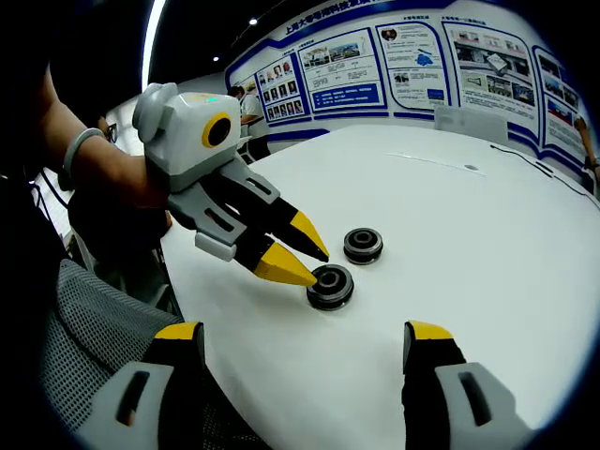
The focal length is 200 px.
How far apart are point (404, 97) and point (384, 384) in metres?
2.369

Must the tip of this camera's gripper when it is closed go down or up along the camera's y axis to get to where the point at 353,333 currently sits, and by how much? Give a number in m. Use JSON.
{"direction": "down", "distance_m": 0.022}

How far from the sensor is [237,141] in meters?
0.154

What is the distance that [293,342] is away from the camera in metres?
0.148

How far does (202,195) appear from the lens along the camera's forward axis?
13.8cm

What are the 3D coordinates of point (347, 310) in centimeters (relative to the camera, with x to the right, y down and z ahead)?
(3.9, 7.0, 16.4)

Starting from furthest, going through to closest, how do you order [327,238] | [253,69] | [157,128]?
[253,69], [327,238], [157,128]

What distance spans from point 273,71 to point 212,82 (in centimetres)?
187.0

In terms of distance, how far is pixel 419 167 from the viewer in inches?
15.31

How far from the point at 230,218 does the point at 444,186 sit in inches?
14.50

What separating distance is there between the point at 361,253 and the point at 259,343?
13.1 centimetres

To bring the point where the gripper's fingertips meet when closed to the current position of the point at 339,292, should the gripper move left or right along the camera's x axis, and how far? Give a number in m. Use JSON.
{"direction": "right", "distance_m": 0.027}

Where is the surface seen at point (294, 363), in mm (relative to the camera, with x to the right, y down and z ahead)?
(-7, 104, 132)

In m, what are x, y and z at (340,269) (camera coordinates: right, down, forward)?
(0.035, 0.035, 0.181)

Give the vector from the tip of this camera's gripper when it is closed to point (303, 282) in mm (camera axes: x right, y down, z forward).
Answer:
(-4, -23, 23)

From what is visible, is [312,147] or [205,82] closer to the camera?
[312,147]

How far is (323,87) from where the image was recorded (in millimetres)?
2145

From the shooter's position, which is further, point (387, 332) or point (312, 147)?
point (312, 147)

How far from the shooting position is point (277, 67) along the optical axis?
7.712 ft

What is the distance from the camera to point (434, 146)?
0.514 meters

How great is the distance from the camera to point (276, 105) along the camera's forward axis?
2.914 metres

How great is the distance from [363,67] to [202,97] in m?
2.451

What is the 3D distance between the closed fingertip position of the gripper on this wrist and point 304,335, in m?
0.038

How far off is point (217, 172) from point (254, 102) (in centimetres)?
239.8

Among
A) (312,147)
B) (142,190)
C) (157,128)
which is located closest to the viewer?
(157,128)

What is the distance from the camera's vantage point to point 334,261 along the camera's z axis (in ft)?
0.714

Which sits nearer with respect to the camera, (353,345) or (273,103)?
(353,345)
